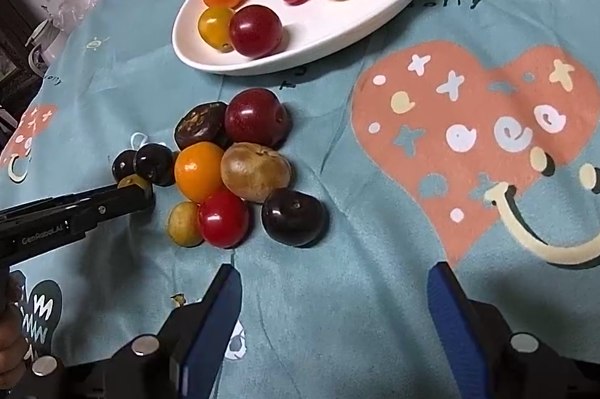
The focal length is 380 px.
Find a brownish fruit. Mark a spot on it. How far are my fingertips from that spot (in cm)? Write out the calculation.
Where the fingertips would meet: at (340, 278), depth ≈ 12.9 cm
Brownish fruit: at (251, 169), depth ≈ 20.0 cm
Forward = object depth - fingertip depth = 20.0 - 12.9 = 7.1 cm
Right of the fingertips ≈ -4.7 cm
Down from the fingertips ≈ -4.0 cm
Distance = sqrt(forward^2 + right^2 + down^2) = sqrt(7.1^2 + (-4.7)^2 + (-4.0)^2) = 9.4 cm
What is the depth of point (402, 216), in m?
0.185
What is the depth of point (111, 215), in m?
0.219
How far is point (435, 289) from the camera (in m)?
0.110
